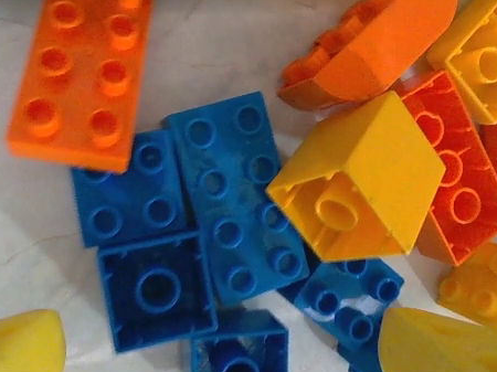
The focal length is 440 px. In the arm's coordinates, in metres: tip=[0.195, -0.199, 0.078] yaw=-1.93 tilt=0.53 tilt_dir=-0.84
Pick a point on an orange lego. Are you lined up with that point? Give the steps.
Orange lego: at (75, 108)
Where the gripper would land: (184, 283)
Offset right in the image ≈ -0.031 m
Offset up in the image ≈ 0.052 m
Image right, in the arm's axes = (cos(yaw), sin(yaw)) = (cos(-1.93), sin(-1.93)) = (-0.352, -0.936)
Image up, in the arm's axes = (-sin(yaw), cos(yaw)) = (0.936, -0.352)
Move = offset right × image right + offset up × image up = -0.031 × (-0.352, -0.936) + 0.052 × (0.936, -0.352) = (0.060, 0.011) m
New position = tip + move = (0.195, -0.199) + (0.060, 0.011) = (0.255, -0.188) m
Length of the move = √(0.060² + 0.011²) = 0.061 m
Lined up (within 0.02 m)? 0.061 ≥ 0.02, so no
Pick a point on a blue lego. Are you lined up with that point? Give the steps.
Blue lego: at (137, 204)
Where the gripper would land: (184, 283)
Offset right in the image ≈ -0.015 m
Offset up in the image ≈ 0.025 m
Image right, in the arm's axes = (cos(yaw), sin(yaw)) = (cos(-1.93), sin(-1.93)) = (-0.352, -0.936)
Image up, in the arm's axes = (-sin(yaw), cos(yaw)) = (0.936, -0.352)
Move = offset right × image right + offset up × image up = -0.015 × (-0.352, -0.936) + 0.025 × (0.936, -0.352) = (0.029, 0.005) m
New position = tip + move = (0.195, -0.199) + (0.029, 0.005) = (0.224, -0.194) m
Length of the move = √(0.029² + 0.005²) = 0.029 m
Lined up (within 0.02 m)? 0.029 ≥ 0.02, so no
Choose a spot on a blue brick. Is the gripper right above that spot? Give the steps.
Blue brick: at (225, 147)
Where the gripper would land: (184, 283)
Offset right in the image ≈ 0.013 m
Offset up in the image ≈ 0.042 m
Image right, in the arm's axes = (cos(yaw), sin(yaw)) = (cos(-1.93), sin(-1.93)) = (-0.352, -0.936)
Image up, in the arm's axes = (-sin(yaw), cos(yaw)) = (0.936, -0.352)
Move = offset right × image right + offset up × image up = 0.013 × (-0.352, -0.936) + 0.042 × (0.936, -0.352) = (0.035, -0.027) m
New position = tip + move = (0.195, -0.199) + (0.035, -0.027) = (0.230, -0.226) m
Length of the move = √(0.035² + (-0.027)²) = 0.044 m
Lined up (within 0.02 m)? 0.044 ≥ 0.02, so no
